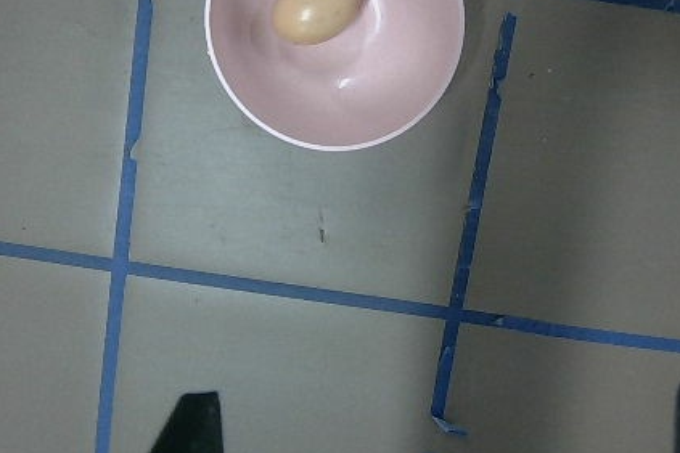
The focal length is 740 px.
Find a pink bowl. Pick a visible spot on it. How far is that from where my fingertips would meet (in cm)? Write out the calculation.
Where the fingertips would meet: at (443, 409), depth: about 16.0 cm
Pink bowl: at (346, 92), depth: about 49.3 cm
Forward = object depth - fingertip depth = 49.3 - 16.0 = 33.3 cm
Right of the fingertips: about -4.0 cm
Down from the fingertips: about -8.9 cm
Distance = sqrt(forward^2 + right^2 + down^2) = sqrt(33.3^2 + (-4.0)^2 + (-8.9)^2) = 34.7 cm
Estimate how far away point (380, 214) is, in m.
0.522
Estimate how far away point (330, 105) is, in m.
0.485
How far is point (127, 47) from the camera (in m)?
0.500
